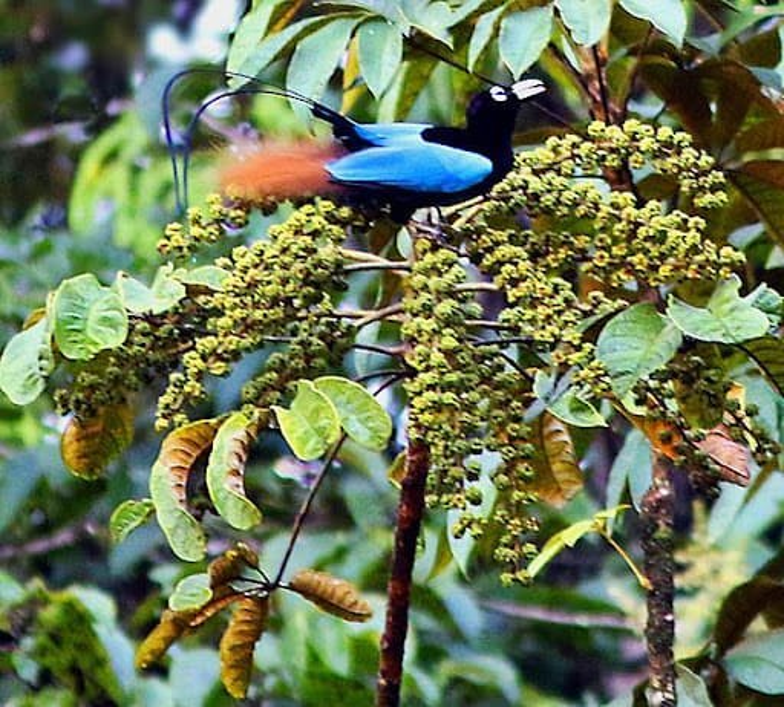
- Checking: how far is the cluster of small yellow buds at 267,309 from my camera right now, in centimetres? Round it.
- Looks like 262 centimetres.
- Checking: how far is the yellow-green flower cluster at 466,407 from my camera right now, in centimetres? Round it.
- Looks like 257 centimetres.
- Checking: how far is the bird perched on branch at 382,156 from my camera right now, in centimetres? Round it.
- Looks like 277 centimetres.
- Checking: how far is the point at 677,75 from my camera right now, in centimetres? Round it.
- Looks like 321 centimetres.
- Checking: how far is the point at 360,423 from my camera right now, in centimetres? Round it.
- Looks like 266 centimetres.
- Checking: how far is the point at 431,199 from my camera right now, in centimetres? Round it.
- Looks like 276 centimetres.
